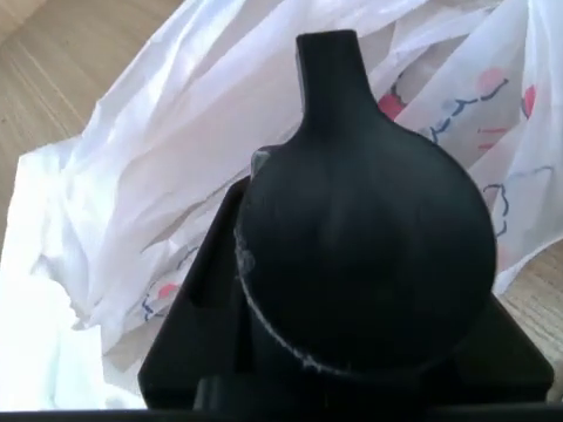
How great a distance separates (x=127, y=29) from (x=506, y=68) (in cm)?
33.6

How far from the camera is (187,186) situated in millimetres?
251

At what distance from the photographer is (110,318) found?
230 millimetres

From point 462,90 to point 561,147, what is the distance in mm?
78

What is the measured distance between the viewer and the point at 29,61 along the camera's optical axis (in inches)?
16.02

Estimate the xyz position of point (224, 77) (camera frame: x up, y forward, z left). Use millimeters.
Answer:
(80, 231, 34)

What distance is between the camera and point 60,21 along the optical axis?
0.419 meters

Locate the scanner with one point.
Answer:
[363, 235]

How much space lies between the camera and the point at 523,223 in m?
0.164

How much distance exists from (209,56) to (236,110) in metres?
0.036

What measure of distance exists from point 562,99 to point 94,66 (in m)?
0.376

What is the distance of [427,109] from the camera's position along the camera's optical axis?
0.765 ft

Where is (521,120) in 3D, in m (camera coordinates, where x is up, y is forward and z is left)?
(0.047, 0.196, -0.123)

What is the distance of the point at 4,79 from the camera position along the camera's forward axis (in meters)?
0.409

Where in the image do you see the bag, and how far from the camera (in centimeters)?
(141,201), 24.4 centimeters

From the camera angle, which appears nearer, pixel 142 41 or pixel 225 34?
pixel 225 34

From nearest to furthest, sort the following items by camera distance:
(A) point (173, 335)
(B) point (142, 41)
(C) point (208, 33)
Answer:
1. (A) point (173, 335)
2. (C) point (208, 33)
3. (B) point (142, 41)

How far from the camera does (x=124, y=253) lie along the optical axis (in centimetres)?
23.9

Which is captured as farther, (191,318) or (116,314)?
(116,314)
